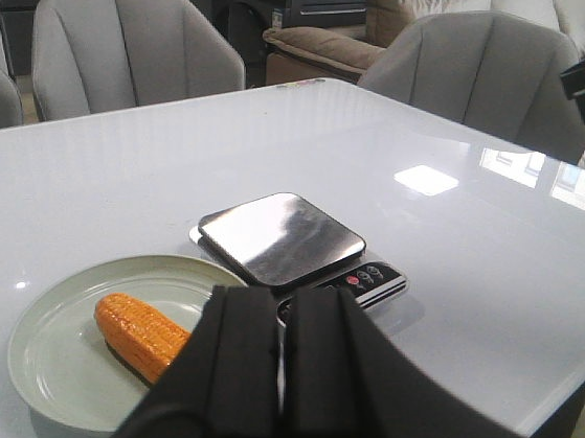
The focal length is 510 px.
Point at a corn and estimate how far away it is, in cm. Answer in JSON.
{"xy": [139, 336], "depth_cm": 38.6}
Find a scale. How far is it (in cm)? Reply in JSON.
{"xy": [282, 239], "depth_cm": 52.6}
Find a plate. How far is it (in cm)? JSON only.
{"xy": [54, 367], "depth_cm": 39.8}
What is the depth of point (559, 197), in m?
0.740
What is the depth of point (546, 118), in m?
1.042
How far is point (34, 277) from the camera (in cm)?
50.9
